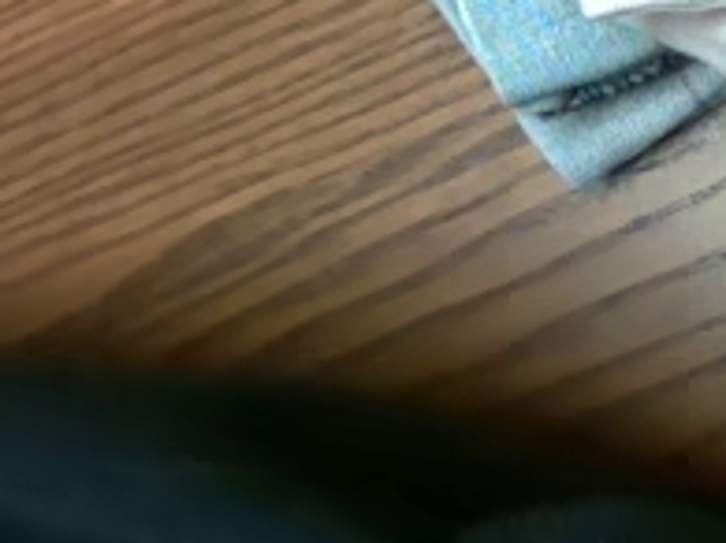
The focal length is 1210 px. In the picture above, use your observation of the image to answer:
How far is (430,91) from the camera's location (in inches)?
9.41

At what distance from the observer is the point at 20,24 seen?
285mm

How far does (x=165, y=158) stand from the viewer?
26.9 centimetres

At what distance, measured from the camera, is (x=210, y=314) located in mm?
267

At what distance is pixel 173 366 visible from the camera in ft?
0.895

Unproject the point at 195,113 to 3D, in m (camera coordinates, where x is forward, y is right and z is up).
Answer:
(0.265, -0.033, 0.033)

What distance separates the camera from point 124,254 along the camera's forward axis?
0.276 m

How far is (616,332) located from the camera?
22.4 centimetres

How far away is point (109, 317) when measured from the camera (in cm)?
27.9

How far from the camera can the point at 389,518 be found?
239 millimetres

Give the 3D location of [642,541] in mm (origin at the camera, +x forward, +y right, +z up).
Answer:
(214, 50, -48)

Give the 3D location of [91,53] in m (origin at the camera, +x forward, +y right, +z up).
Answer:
(0.276, -0.055, 0.047)
